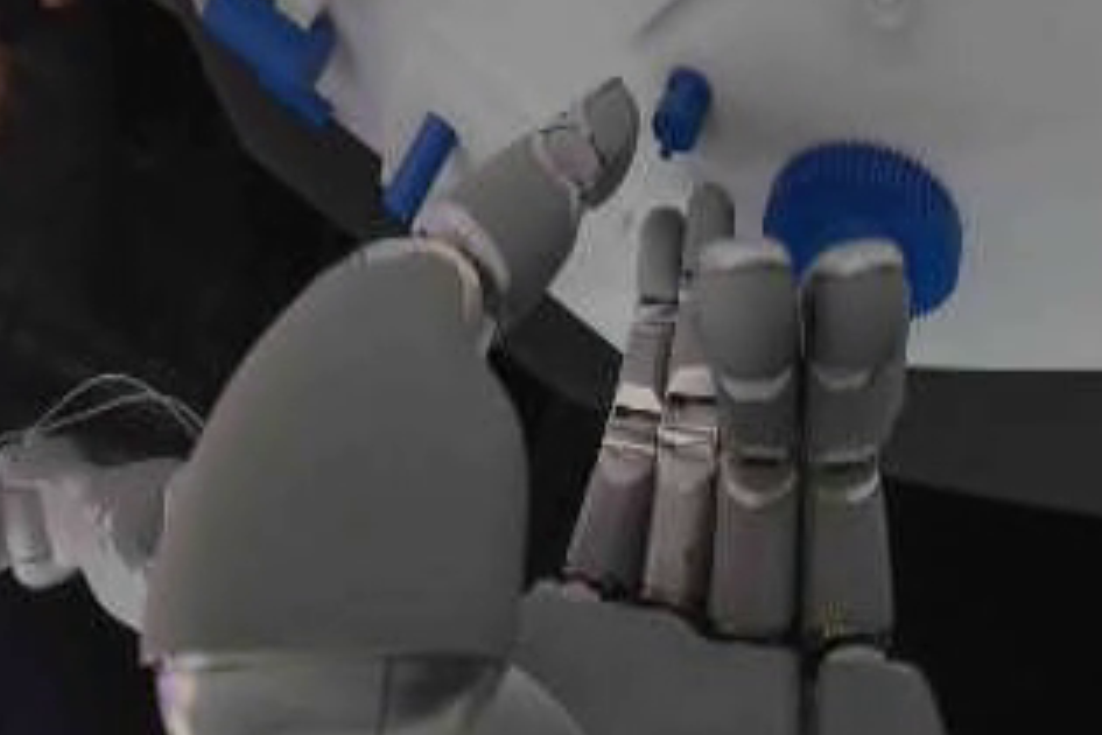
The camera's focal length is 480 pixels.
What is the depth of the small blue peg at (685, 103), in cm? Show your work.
True size ≈ 2.0 cm
Endpoints: (662, 151), (699, 76)
Size in the image = √((699 - 662)² + (151 - 76)²) = 84 px
Depth = focal length × true size / size in the image = 480 × 2.0 / 84 = 11.4 cm
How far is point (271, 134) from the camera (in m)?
0.437
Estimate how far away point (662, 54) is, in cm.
12.3
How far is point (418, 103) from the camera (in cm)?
19.1
